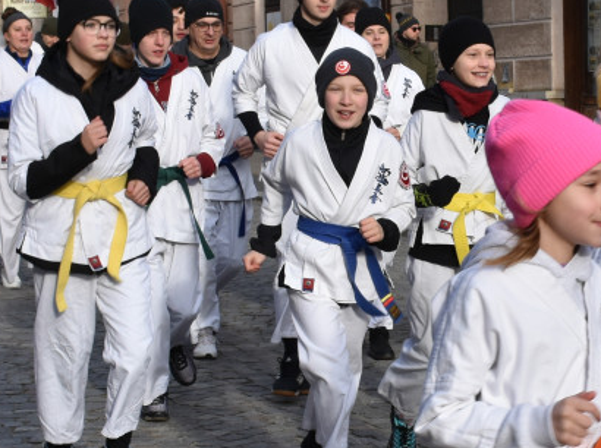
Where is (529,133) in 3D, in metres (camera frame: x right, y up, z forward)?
(0.46, 0.18, 3.73)

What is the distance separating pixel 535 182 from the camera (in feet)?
12.1

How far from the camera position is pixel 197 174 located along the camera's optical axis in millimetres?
9181

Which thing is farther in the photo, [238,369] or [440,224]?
[238,369]

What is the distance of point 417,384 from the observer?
7.54 meters

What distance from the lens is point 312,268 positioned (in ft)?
24.4

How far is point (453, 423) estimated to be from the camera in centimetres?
362

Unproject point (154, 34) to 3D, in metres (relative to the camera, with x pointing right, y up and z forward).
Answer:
(-0.74, 0.97, 9.59)

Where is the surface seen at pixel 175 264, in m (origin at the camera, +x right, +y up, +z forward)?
(-0.67, -0.22, 9.95)

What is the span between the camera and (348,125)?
24.6 feet

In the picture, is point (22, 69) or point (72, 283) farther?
point (22, 69)

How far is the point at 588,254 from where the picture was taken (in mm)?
3952

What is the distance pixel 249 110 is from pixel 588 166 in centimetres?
639

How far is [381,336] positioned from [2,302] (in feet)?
12.9

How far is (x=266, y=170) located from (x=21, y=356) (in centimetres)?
369

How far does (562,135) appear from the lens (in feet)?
12.2

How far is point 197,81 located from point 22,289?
5.76 m

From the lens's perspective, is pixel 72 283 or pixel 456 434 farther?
pixel 72 283

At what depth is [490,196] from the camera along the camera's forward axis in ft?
25.1

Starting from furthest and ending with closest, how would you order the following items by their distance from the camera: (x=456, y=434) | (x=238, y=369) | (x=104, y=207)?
(x=238, y=369) > (x=104, y=207) > (x=456, y=434)

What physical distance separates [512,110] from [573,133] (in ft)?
0.58

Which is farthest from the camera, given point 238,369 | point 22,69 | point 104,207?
point 22,69

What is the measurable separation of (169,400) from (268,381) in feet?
2.43
